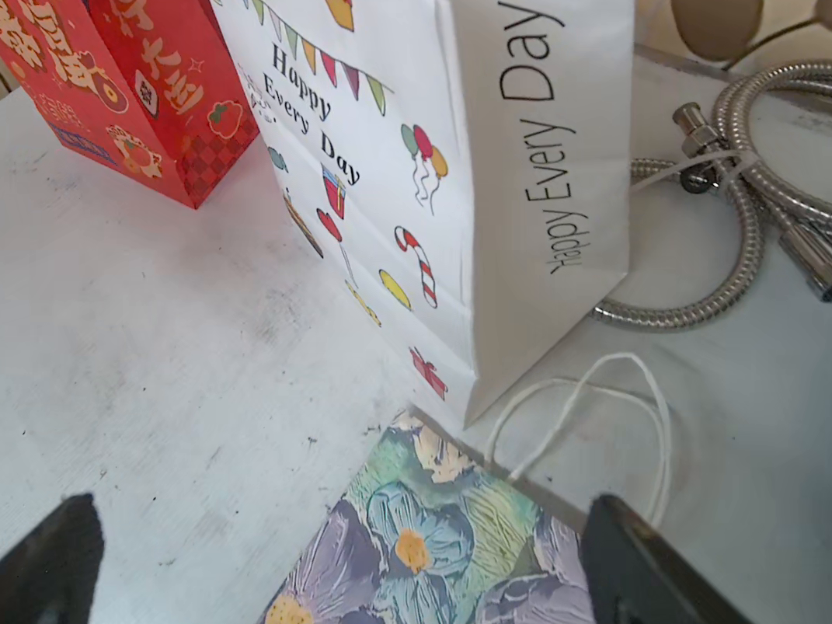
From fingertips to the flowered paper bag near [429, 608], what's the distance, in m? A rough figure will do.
0.22
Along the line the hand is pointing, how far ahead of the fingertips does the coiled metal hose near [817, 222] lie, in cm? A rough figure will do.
23
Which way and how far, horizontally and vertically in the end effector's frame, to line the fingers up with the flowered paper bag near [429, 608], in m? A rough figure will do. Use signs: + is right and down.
[0.04, 0.19]
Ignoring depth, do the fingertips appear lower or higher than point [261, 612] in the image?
higher
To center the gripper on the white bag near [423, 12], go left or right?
right
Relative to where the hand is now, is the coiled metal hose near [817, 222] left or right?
right
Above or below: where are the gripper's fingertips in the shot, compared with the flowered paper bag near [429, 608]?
above
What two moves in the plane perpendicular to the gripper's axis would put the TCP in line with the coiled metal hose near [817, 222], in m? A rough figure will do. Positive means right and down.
[0.29, 0.05]
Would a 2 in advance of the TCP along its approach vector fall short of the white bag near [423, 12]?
yes
